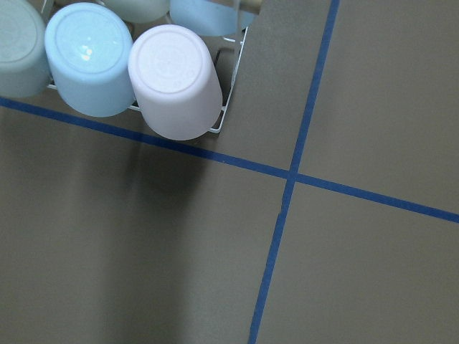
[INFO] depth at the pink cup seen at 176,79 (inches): 8.9
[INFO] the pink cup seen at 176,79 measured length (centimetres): 9.7
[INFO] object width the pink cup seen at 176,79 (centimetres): 5.9
